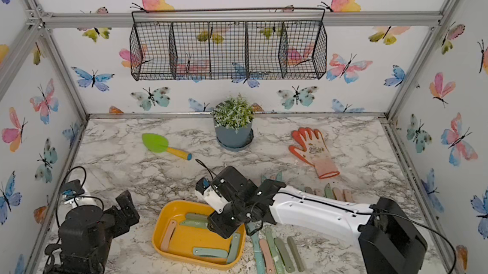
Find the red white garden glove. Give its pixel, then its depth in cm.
(312, 146), 111.3 cm
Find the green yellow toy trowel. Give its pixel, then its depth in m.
(156, 143), 1.159 m
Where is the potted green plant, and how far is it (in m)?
(233, 117), 1.010 m
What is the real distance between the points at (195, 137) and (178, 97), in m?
0.185
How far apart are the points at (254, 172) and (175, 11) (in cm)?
55.5
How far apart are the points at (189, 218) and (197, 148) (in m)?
0.274
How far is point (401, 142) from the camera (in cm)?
121.1
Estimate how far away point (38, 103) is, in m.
1.005
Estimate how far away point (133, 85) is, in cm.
118.3
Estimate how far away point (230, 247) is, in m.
0.897
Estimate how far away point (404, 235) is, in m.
0.500
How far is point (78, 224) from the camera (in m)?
0.506
